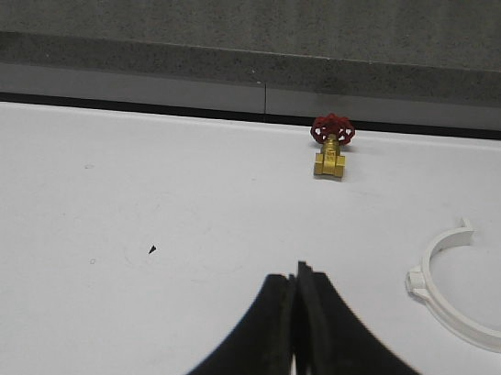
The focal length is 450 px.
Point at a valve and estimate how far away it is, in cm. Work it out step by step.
Position in the image: (333, 130)
Edge pixels: (320, 174), (336, 116)
Apparent span = √((336 - 320)² + (174 - 116)²) = 60 px
Actual span ≈ 7.1 cm
Distance = focal length · actual span / apparent span = 450 · 7.1 / 60 = 53.2 cm
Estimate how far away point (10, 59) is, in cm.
55.2
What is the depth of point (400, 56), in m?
0.535
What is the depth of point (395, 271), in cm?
41.8
